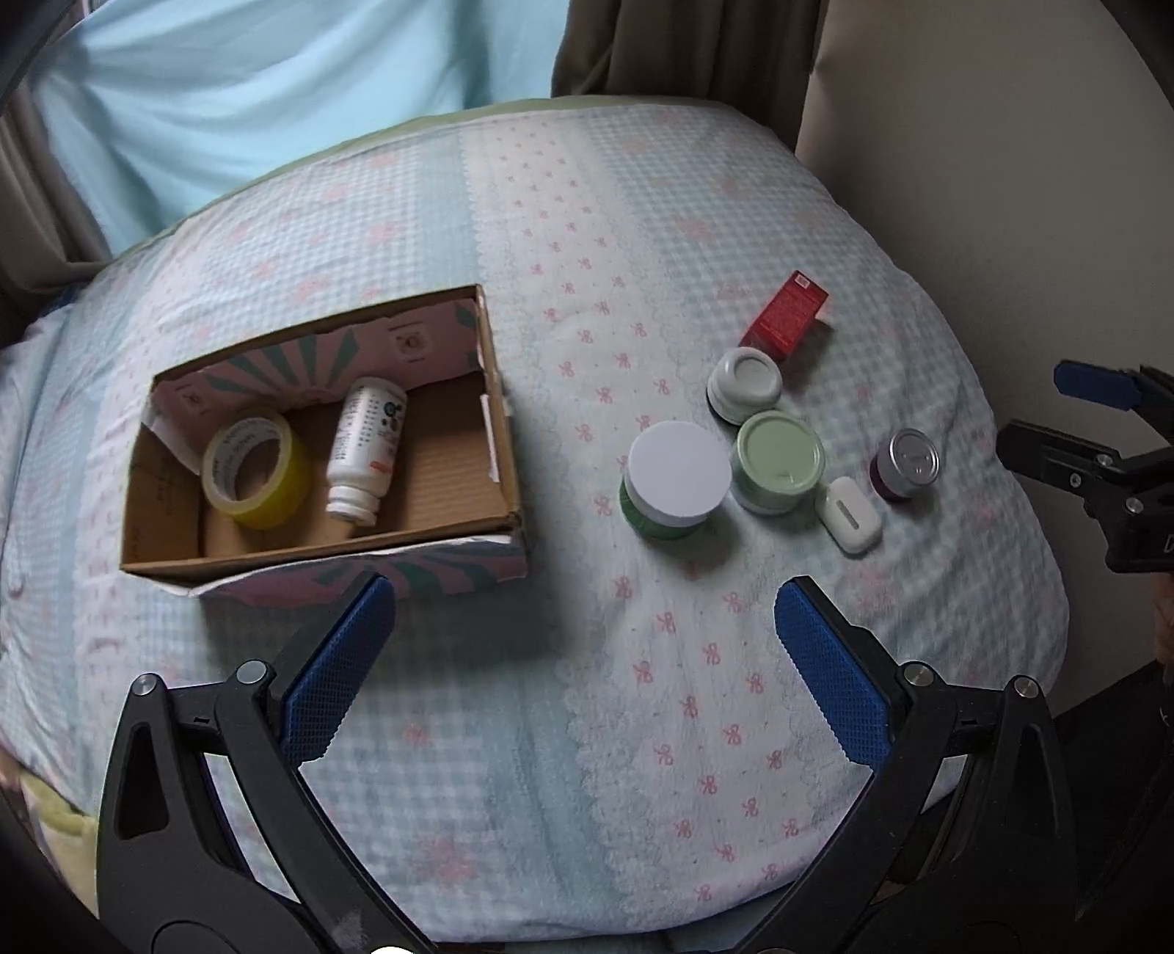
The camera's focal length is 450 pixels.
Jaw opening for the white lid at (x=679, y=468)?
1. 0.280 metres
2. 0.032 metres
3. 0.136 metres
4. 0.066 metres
4
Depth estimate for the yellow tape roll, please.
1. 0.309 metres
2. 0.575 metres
1
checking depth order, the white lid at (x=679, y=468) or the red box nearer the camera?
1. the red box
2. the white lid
2
